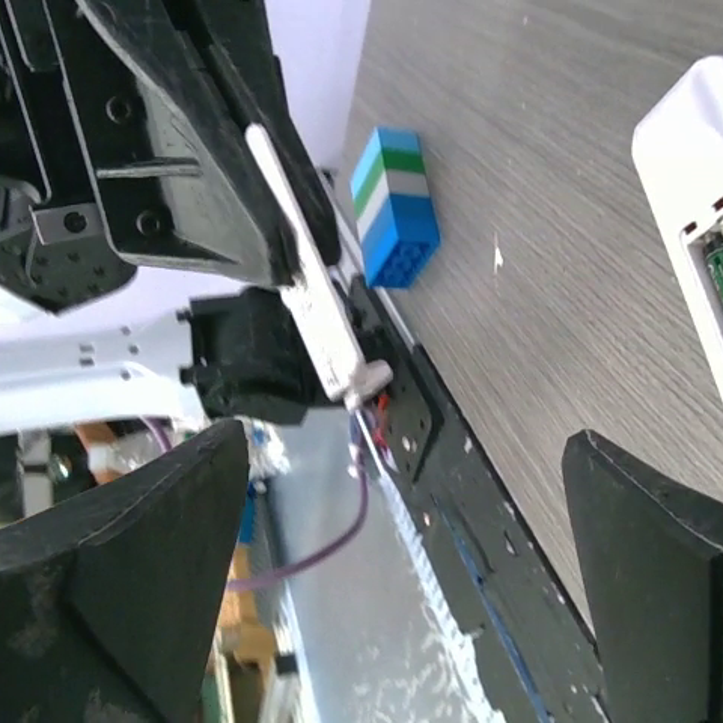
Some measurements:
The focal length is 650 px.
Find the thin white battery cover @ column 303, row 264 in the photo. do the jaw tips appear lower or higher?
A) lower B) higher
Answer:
A
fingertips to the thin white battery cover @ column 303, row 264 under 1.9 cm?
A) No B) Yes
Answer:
A
